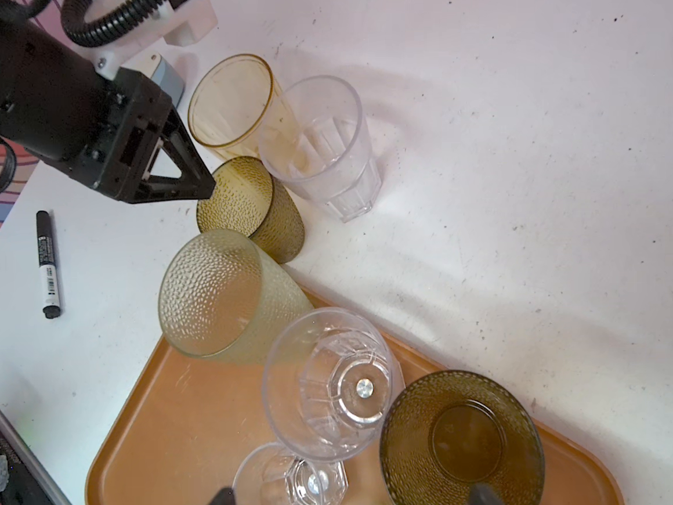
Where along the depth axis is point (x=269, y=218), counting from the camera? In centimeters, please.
29.7 centimeters
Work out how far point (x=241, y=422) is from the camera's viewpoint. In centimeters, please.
33.1 centimeters
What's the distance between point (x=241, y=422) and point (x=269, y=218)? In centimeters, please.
16.8 centimeters
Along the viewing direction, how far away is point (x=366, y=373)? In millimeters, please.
300 millimeters
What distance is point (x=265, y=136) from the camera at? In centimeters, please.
31.2 centimeters
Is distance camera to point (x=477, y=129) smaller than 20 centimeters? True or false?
False
